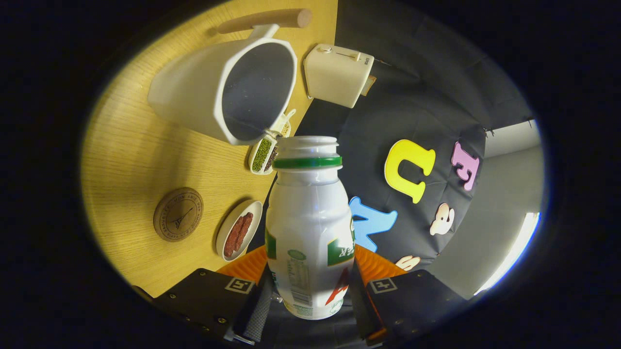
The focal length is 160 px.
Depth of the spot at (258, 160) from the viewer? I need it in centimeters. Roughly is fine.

Roughly 34 cm from the viewpoint.

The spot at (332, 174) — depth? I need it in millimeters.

The camera is 84 mm from the spot at (332, 174).

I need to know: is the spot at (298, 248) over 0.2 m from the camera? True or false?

false

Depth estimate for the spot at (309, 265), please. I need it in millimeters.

Roughly 77 mm.

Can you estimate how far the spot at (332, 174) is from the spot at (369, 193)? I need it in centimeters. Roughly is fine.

Estimated: 72 cm.

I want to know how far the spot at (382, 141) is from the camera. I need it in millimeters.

About 729 mm from the camera.

